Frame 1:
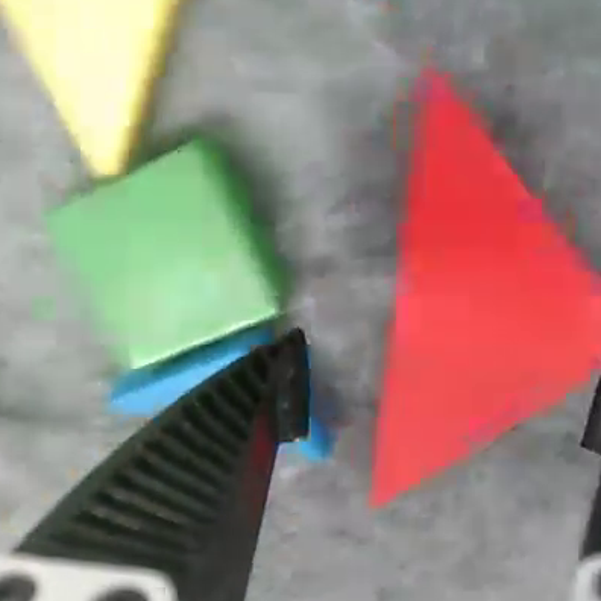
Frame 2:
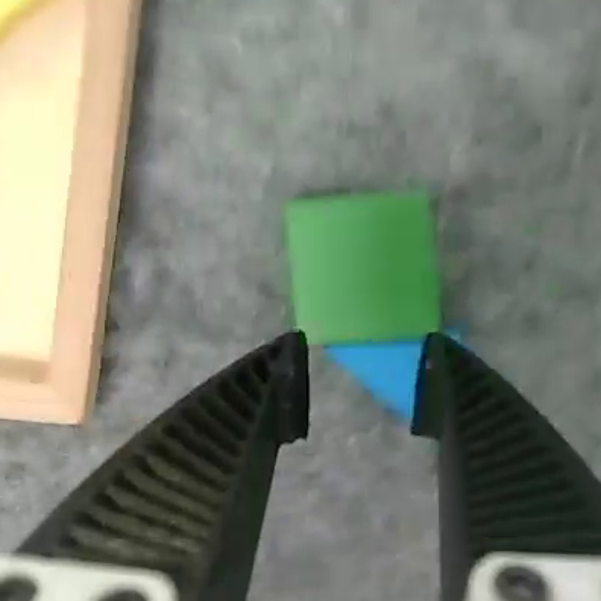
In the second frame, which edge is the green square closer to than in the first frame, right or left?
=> Right
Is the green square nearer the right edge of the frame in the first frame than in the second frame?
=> No
